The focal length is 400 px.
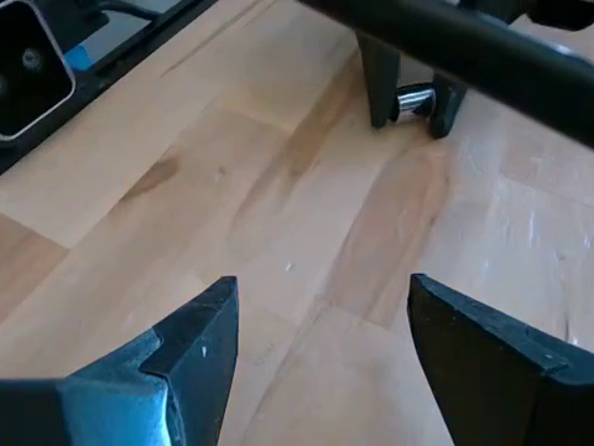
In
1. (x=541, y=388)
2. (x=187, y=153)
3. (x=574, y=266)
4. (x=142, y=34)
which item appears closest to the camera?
(x=541, y=388)

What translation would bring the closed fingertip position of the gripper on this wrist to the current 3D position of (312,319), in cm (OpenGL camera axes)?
(-0.3, -1.3, -2.4)

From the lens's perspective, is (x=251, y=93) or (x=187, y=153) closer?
(x=187, y=153)

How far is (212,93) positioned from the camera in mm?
199

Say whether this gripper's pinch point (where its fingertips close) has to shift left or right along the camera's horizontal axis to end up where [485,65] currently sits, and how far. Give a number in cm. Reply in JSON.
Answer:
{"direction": "right", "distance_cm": 1.9}

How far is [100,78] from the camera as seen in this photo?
0.198 metres

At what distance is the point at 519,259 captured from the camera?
150 mm

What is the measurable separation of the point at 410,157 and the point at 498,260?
5.7 cm

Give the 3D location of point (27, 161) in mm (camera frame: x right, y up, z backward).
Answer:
(-115, 26, -168)

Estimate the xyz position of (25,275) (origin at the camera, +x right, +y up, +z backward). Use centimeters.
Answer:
(-9.5, -1.8, -13.7)

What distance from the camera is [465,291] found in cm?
14.1

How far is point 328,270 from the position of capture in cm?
14.4

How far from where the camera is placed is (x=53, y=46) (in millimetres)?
162

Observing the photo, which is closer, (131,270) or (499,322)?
(499,322)

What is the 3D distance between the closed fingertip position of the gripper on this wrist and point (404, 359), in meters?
0.039

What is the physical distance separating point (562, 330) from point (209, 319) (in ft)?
0.397

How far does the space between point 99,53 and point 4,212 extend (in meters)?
0.103

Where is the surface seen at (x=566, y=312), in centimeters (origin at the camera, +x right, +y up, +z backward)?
(9.2, -3.1, -13.8)

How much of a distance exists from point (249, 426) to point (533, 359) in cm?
8.1

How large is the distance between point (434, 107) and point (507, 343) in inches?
5.82

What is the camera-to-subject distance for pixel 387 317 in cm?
13.5

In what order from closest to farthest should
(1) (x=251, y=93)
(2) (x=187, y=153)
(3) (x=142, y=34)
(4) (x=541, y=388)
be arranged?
(4) (x=541, y=388), (2) (x=187, y=153), (1) (x=251, y=93), (3) (x=142, y=34)

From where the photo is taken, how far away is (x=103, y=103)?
0.191 metres

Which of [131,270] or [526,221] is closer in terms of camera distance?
[131,270]

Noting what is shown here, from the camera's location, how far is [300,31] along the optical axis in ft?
0.772

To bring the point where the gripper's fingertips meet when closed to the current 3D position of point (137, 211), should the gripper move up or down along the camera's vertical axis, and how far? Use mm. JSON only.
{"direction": "up", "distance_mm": 23}
